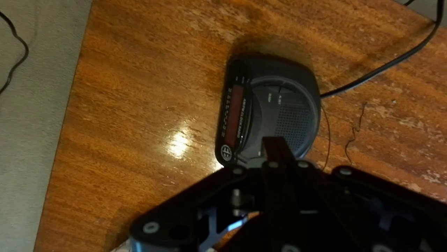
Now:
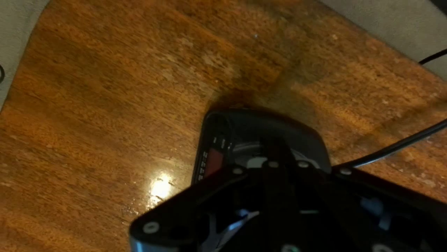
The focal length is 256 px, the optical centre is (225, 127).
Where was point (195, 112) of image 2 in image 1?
[217, 52]
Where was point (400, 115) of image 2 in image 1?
[373, 39]
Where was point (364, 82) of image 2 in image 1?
[344, 15]
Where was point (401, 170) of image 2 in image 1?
[375, 83]
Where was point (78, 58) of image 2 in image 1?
[128, 19]
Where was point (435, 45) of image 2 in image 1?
out of view
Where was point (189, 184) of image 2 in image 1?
[217, 108]
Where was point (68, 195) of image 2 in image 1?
[132, 123]
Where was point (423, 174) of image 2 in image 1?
[392, 84]
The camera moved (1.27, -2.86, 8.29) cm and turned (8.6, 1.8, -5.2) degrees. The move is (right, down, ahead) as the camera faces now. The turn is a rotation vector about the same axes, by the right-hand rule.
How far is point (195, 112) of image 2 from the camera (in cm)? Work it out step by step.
Match in image 1: (217, 52)
Lens distortion: small
Corrected for the turn = (217, 52) rotated by (-8.6, -1.8, 5.2) degrees = (214, 91)
Disparity in y = 91 - 112 = -21 px
Pixels from centre = 91 - 127 = -36 px
Depth = (focal length · move down - pixels from centre · move ahead) / disparity = (256 · (-2.86) - (-36) · 8.29) / (-21) = (-732.16 - (-298.44)) / (-21) = -433.72 / (-21) = 20.7 cm
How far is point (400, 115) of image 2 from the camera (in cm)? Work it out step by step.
Match in image 1: (373, 39)
Lens distortion: small
Corrected for the turn = (373, 39) rotated by (-8.6, -1.8, 5.2) degrees = (363, 94)
Disparity in x = 363 - 400 = -37 px
Pixels from centre = 363 - 225 = 138 px
Depth = (focal length · move right - pixels from centre · move ahead) / disparity = (256 · 1.27 - 138 · 8.29) / (-37) = (325.12 - 1144.02) / (-37) = -818.9 / (-37) = 22.1 cm
